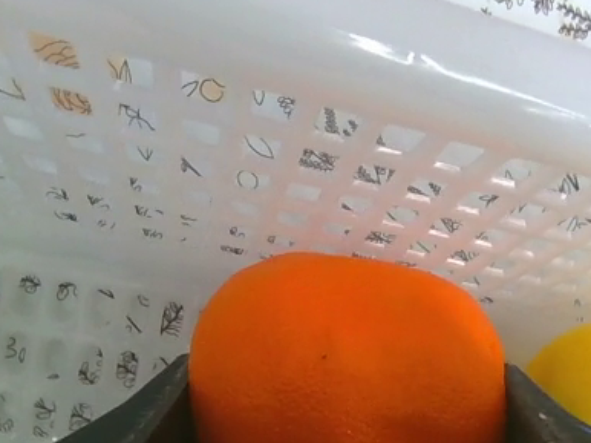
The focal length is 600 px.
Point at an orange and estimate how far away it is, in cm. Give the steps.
Location: (348, 399)
Edge pixels: (191, 377), (504, 411)
Size in the image = √((504 − 191)² + (411 − 377)²) = 315 px
True size ≈ 6.1 cm
Distance = focal length × true size ÷ size in the image = 600 × 6.1 ÷ 315 = 11.6 cm
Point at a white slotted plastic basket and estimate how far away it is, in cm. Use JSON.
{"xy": [106, 192], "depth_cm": 13.5}
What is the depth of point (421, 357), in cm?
11.3
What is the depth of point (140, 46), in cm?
8.0
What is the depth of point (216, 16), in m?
0.077
